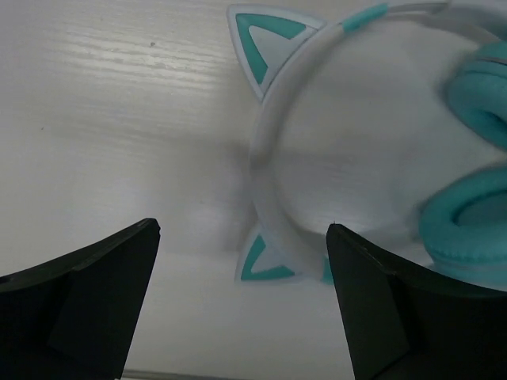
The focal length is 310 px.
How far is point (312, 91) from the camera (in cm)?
19.5
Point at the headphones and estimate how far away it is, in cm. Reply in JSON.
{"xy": [463, 218], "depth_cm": 19.3}
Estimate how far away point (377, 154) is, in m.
0.210
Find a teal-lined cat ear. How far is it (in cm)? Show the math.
Pixel: (259, 264)
Edges: (239, 279), (275, 251)
Size in pixels = sqrt((275 - 239)^2 + (279 - 251)^2) = 46 px
Real size: about 3.2 cm
Depth = focal length * real size / size in pixels = 310 * 3.2 / 46 = 21.6 cm
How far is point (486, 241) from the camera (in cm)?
16.7
